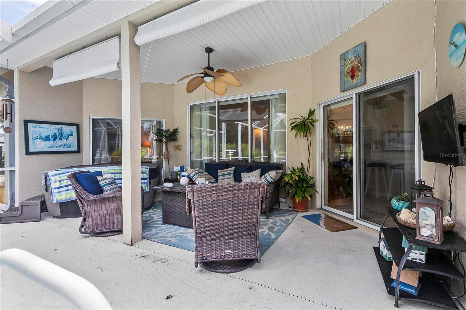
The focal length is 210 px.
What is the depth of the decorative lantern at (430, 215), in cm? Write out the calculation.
Opposite edges: (429, 191), (429, 242)
Real size ≈ 37.1 cm
Apparent size = 242 − 191 = 51 px
Distance from the camera = focal length × real size / apparent size = 210 × 37.1 / 51 = 152.8 cm
